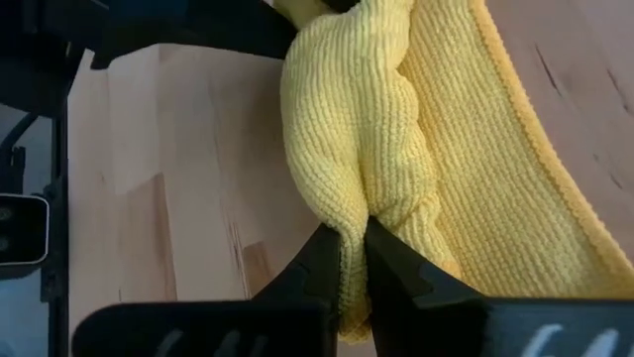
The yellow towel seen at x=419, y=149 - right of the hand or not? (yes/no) Yes
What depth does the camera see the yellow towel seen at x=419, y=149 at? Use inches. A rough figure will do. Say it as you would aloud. Four inches
